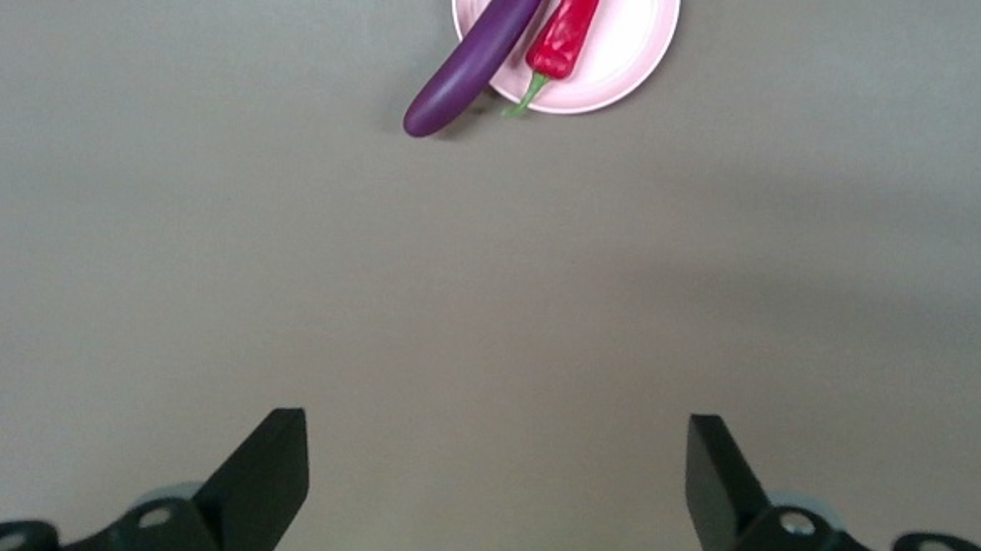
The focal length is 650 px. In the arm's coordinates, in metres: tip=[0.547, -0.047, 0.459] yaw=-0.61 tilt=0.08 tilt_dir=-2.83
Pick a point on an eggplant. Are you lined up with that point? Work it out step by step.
Eggplant: pixel (476, 59)
Where the gripper would land: (552, 198)
Error right in the image ≈ -0.059 m
Error up in the image ≈ 0.127 m
Image right, in the arm's axes = (cos(yaw), sin(yaw)) = (cos(-0.61), sin(-0.61)) = (0.820, -0.573)
Image up, in the arm's axes = (-sin(yaw), cos(yaw)) = (0.573, 0.820)
Move = error right × image right + error up × image up = -0.059 × (0.820, -0.573) + 0.127 × (0.573, 0.820) = (0.024, 0.138) m
Goal = tip + move = (0.547, -0.047) + (0.024, 0.138) = (0.571, 0.091) m
Distance to move = √(0.024² + 0.138²) = 0.140 m
Lined up (within 0.02 m)? 0.140 ≥ 0.02, so no
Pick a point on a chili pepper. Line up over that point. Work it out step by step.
Chili pepper: pixel (554, 50)
Where the gripper would land: (552, 198)
Error right in the image ≈ 0.005 m
Error up in the image ≈ 0.134 m
Image right, in the arm's axes = (cos(yaw), sin(yaw)) = (cos(-0.61), sin(-0.61)) = (0.820, -0.573)
Image up, in the arm's axes = (-sin(yaw), cos(yaw)) = (0.573, 0.820)
Move = error right × image right + error up × image up = 0.005 × (0.820, -0.573) + 0.134 × (0.573, 0.820) = (0.081, 0.107) m
Goal = tip + move = (0.547, -0.047) + (0.081, 0.107) = (0.628, 0.060) m
Distance to move = √(0.081² + 0.107²) = 0.134 m
Lined up before moving (within 0.02 m)? 0.134 ≥ 0.02, so no
